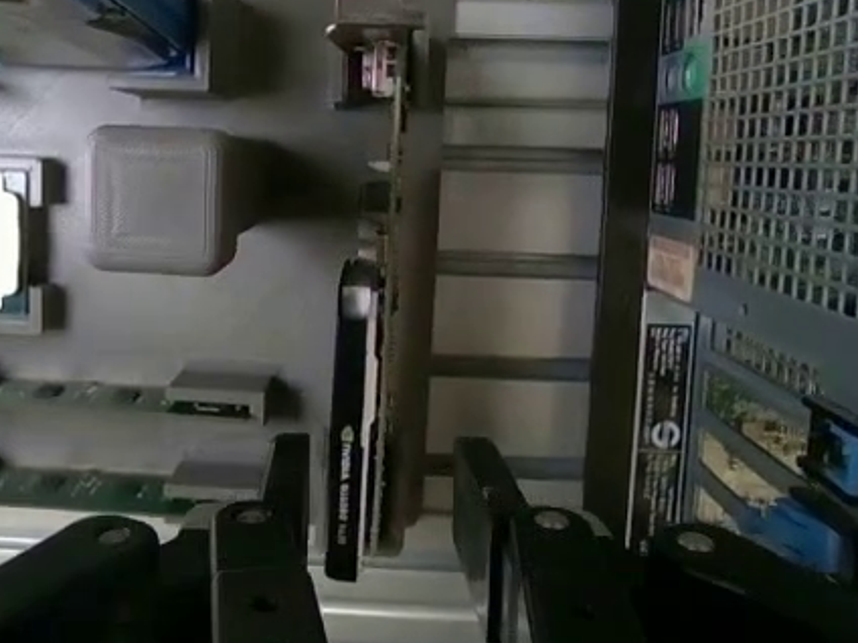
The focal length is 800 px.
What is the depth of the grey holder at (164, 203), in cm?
15.7
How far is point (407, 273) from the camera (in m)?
0.29
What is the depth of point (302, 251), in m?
0.30
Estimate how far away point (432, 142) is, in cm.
28.9
